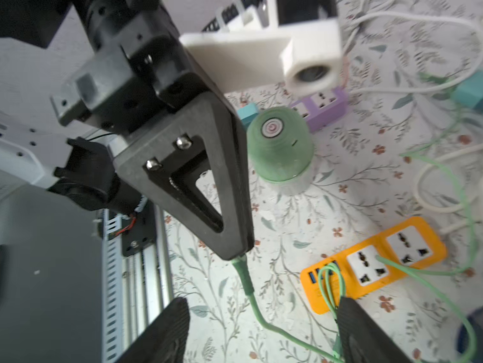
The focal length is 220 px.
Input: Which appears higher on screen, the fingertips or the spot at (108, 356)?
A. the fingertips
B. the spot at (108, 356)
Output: A
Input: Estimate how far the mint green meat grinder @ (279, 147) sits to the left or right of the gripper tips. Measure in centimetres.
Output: right by 1.7 centimetres
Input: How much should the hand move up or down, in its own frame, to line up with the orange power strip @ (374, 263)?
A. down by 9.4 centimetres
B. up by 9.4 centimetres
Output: A
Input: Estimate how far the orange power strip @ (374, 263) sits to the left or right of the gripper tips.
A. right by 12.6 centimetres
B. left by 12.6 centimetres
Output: A
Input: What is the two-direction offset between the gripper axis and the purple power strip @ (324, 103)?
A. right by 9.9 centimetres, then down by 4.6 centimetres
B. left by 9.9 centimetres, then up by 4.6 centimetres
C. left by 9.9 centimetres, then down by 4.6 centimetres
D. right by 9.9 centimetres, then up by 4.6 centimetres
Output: D
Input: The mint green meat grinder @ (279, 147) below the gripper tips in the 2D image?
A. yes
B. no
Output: B
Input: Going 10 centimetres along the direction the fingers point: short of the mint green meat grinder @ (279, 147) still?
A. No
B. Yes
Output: B
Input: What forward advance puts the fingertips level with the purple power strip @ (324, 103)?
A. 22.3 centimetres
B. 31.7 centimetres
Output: B
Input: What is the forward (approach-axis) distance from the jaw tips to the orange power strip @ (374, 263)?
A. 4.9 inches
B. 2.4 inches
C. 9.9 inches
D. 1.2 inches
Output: A
